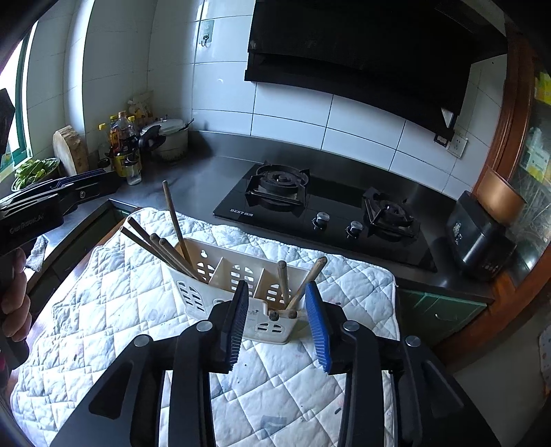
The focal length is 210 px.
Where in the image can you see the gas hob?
(324, 210)

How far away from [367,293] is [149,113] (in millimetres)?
1257

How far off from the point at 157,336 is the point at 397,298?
0.516 meters

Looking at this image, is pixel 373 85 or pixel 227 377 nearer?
pixel 227 377

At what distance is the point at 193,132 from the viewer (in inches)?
36.02

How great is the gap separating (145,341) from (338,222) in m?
0.661

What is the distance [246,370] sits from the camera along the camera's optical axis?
0.932 feet

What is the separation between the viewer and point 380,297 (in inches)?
16.49

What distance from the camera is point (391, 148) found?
774 millimetres

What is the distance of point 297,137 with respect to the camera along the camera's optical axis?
34.13 inches

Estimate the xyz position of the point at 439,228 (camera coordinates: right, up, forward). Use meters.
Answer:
(0.747, 0.025, 0.745)

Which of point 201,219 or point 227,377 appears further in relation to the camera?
point 201,219

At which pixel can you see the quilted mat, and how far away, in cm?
(103, 309), 30.2 cm

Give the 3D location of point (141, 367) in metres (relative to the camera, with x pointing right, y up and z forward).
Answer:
(-0.046, -0.046, 0.052)

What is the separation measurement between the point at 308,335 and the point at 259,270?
0.162 meters

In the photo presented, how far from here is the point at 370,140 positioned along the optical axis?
0.783 m

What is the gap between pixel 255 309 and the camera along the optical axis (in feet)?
0.835

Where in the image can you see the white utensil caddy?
(220, 275)

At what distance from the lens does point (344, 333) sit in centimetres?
7.9

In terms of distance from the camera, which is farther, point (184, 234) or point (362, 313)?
point (184, 234)
